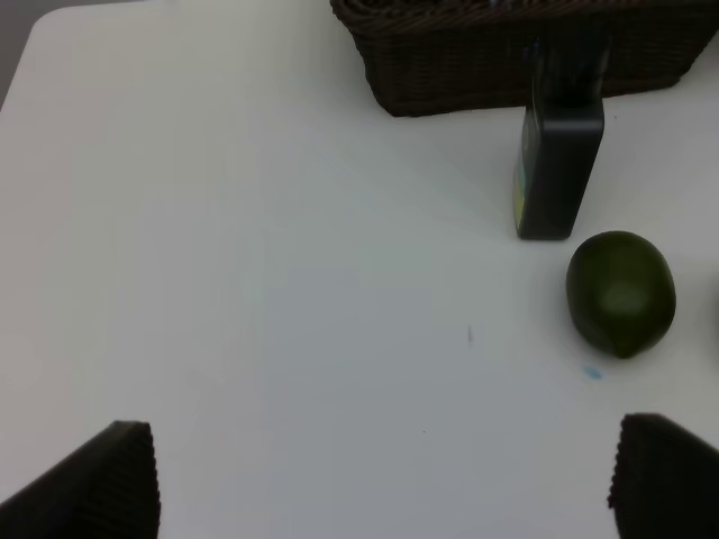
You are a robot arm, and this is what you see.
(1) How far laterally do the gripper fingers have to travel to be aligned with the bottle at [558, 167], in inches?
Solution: right by 4.2in
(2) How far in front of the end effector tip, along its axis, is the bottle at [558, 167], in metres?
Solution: around 0.278m
